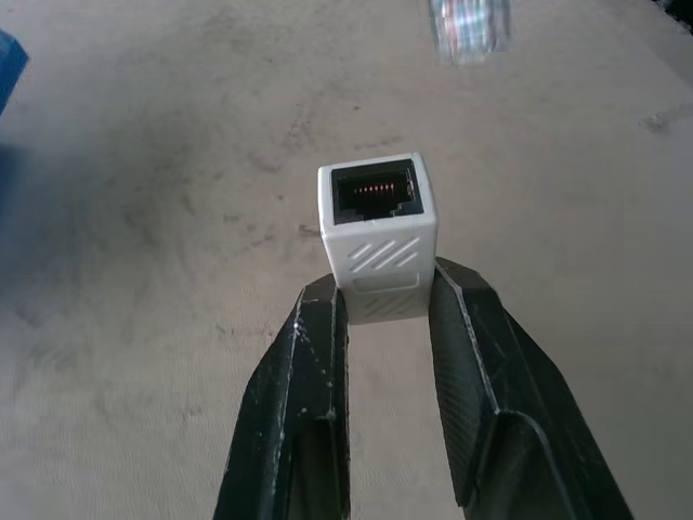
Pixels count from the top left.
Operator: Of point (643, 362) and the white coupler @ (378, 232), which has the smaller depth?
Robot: The white coupler @ (378, 232).
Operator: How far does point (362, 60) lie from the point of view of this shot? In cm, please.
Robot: 18.1 cm.
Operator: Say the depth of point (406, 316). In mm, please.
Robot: 99 mm.
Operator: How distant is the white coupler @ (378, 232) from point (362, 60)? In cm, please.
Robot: 13.1 cm.
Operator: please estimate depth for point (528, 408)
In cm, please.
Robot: 5.8 cm.
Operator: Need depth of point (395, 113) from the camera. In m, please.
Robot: 0.161 m.
